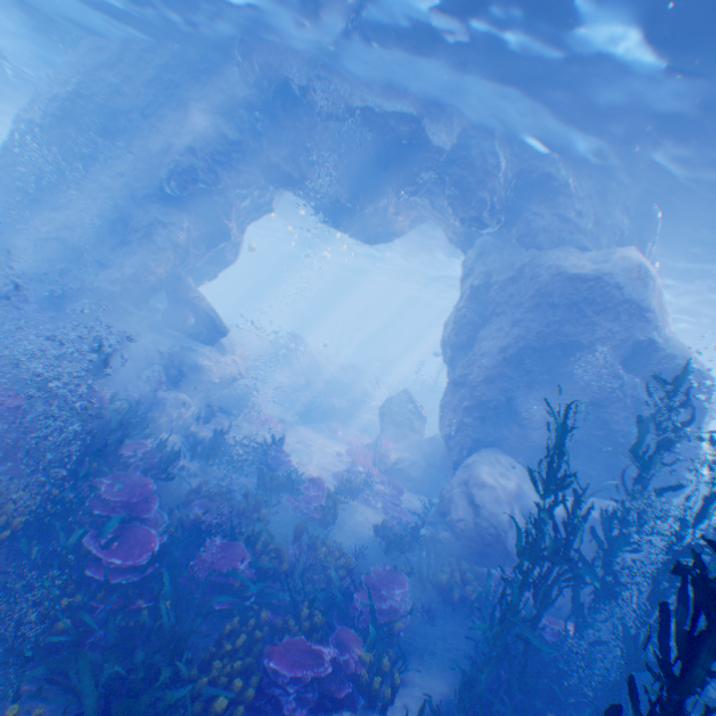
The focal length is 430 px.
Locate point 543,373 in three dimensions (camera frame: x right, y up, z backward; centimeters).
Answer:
(589, -54, -1357)

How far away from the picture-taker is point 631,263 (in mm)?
11932

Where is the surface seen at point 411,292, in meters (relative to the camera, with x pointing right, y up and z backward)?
(7.62, 9.18, -61.75)

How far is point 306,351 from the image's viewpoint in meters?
30.0

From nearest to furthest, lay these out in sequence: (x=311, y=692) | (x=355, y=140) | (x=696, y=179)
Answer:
(x=311, y=692) → (x=696, y=179) → (x=355, y=140)

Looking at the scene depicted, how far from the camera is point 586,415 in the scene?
1237 cm

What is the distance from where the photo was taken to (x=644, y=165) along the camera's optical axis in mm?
12925

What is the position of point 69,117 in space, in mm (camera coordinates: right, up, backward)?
(-10485, 8693, -15708)

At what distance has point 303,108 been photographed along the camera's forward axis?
13802 mm

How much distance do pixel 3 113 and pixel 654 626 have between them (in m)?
46.3

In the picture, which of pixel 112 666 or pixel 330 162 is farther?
pixel 330 162

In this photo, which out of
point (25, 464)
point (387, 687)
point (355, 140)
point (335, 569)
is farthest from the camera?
point (355, 140)

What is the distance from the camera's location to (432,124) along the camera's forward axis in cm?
1275

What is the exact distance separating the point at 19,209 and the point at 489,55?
1779 centimetres

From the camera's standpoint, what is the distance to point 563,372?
13.3m

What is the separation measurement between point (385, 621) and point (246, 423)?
12.4m

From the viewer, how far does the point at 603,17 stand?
8593mm

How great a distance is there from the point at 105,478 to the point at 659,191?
17495mm

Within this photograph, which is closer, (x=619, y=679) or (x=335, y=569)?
(x=619, y=679)

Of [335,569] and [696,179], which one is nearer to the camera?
[335,569]

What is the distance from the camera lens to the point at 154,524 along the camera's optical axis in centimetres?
817

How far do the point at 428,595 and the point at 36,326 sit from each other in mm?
14947

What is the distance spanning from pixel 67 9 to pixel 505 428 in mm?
20166
